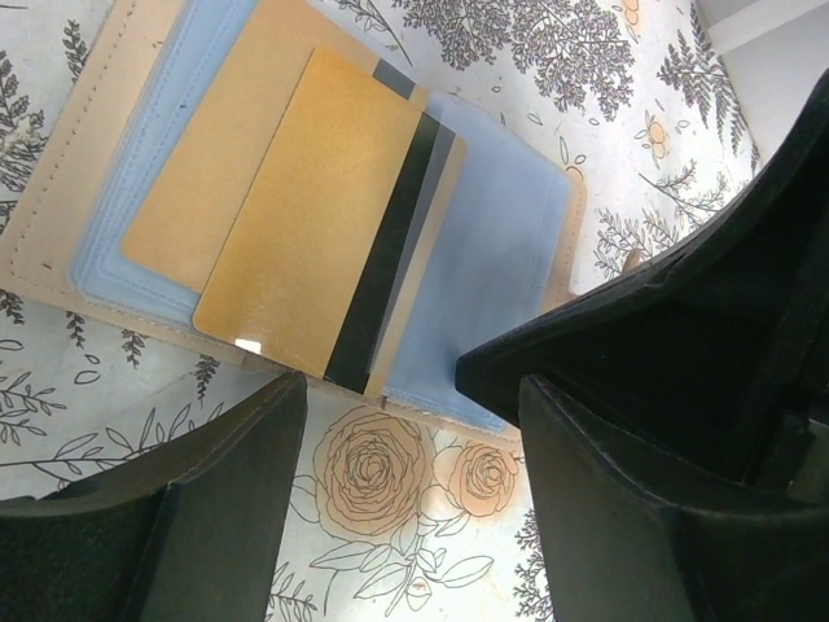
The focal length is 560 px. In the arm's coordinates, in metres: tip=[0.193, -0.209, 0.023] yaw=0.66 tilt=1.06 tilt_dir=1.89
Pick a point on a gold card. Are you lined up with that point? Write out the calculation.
Gold card: pixel (288, 271)
Where the gripper would land if it went straight down: (392, 385)
Offset right in the image ≈ -0.032 m
Offset up in the image ≈ 0.030 m
Image right, in the arm's axes = (cos(yaw), sin(yaw)) = (cos(0.66), sin(0.66)) = (0.790, 0.613)
Image up, in the arm's axes = (-sin(yaw), cos(yaw)) = (-0.613, 0.790)
Move = offset right × image right + offset up × image up = -0.032 × (0.790, 0.613) + 0.030 × (-0.613, 0.790) = (-0.044, 0.004) m
New position = tip + move = (0.193, -0.209) + (-0.044, 0.004) = (0.149, -0.205) m
Length of the move = √((-0.044)² + 0.004²) = 0.044 m
Lined up (within 0.02 m)? 0.044 ≥ 0.02, so no
